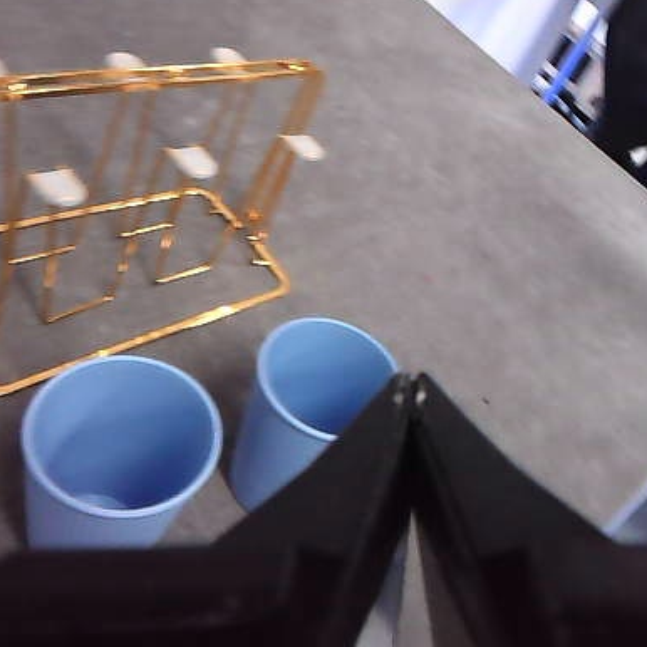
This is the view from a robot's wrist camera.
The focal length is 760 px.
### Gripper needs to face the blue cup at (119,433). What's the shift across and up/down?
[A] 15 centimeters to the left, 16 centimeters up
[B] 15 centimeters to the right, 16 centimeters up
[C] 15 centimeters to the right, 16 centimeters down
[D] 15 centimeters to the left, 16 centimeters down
D

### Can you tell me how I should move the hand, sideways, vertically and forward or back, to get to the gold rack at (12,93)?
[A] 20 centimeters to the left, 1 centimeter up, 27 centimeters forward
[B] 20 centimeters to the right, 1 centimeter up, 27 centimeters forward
A

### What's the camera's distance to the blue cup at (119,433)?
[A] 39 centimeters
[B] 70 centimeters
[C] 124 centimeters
A

